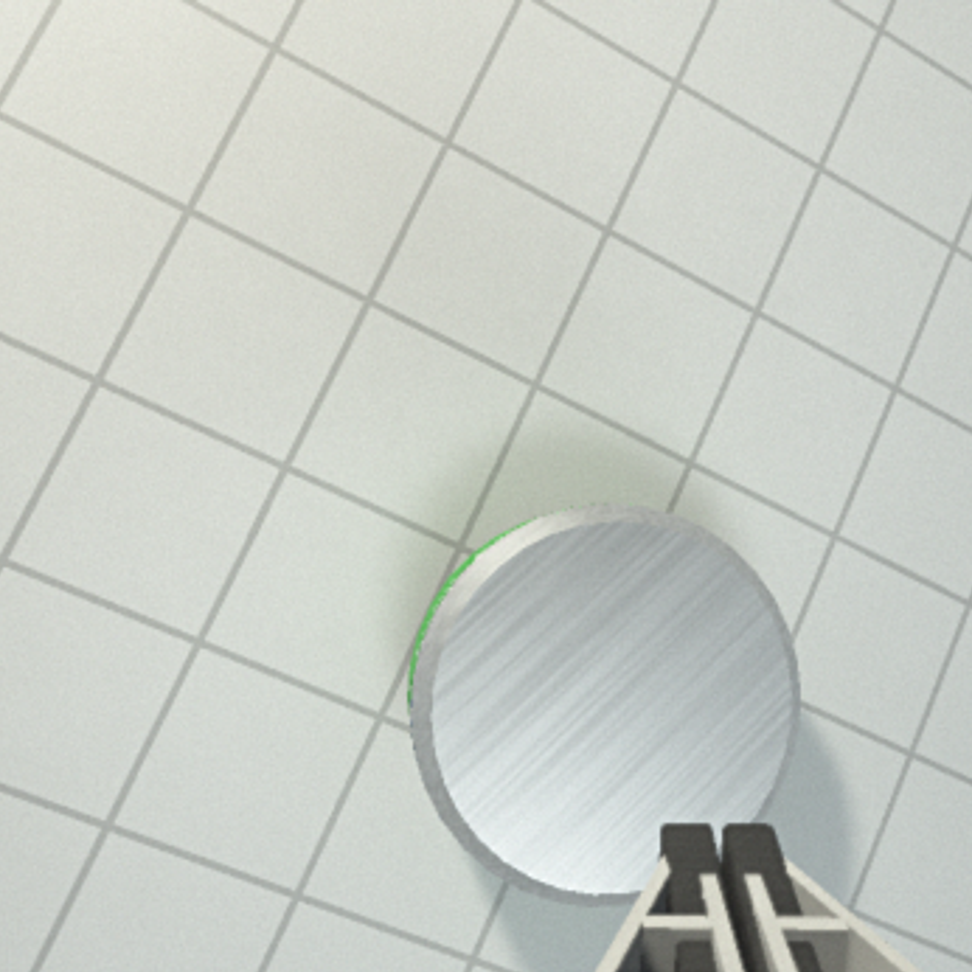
Prompt: How far to go forward till I'm level with the can? Give it in centimeters.
Response: 8.4 cm

Prompt: How far to go forward till I'm level with the point at x=526, y=153? Give it in centimeters.
Response: 15.4 cm

Prompt: How far to go forward till I'm level with the point at x=745, y=9? Give it in centimeters.
Response: 17.9 cm

Prompt: left/right + up/down from the gripper's centerline to the point at x=745, y=9
Give it in centimeters.
Response: right: 2.7 cm, up: 13.1 cm

Prompt: Which direction, left or right, aligns the end effector with the point at x=526, y=153?
Response: left

Prompt: Gripper aimed at the can, within 1 cm? Reply YES or NO.
Response: NO

